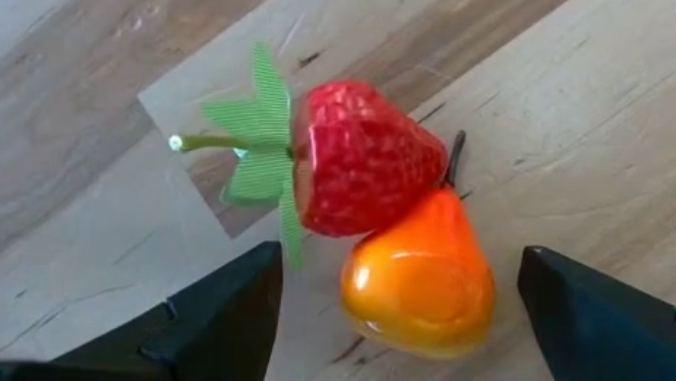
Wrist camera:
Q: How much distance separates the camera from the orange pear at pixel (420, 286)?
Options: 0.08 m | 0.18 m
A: 0.08 m
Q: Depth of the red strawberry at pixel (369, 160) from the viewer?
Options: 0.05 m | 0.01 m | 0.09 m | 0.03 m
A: 0.09 m
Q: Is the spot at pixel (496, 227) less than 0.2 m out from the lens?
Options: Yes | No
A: Yes
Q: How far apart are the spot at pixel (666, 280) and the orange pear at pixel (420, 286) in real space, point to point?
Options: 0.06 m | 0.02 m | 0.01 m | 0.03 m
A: 0.06 m
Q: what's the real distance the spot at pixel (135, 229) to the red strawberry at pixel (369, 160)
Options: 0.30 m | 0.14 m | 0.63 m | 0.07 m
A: 0.07 m
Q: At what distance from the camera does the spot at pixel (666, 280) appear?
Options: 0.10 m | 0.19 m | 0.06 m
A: 0.10 m
